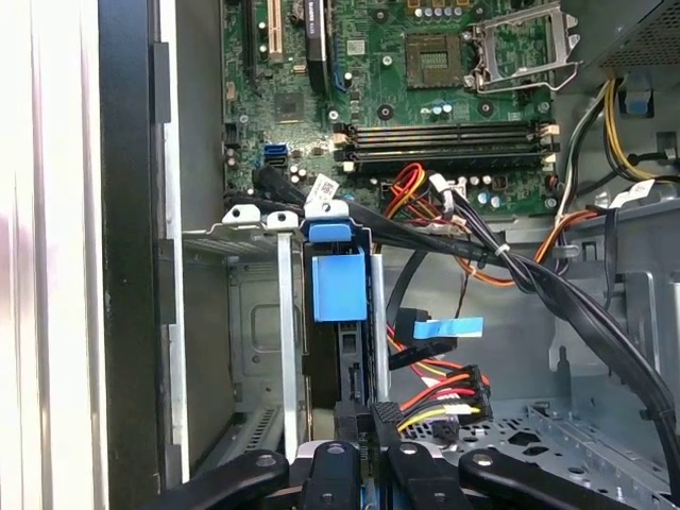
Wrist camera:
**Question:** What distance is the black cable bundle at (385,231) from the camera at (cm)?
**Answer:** About 24.2 cm.

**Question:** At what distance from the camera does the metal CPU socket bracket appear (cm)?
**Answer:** About 30.9 cm.

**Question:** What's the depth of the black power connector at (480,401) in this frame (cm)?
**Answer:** About 18.5 cm.

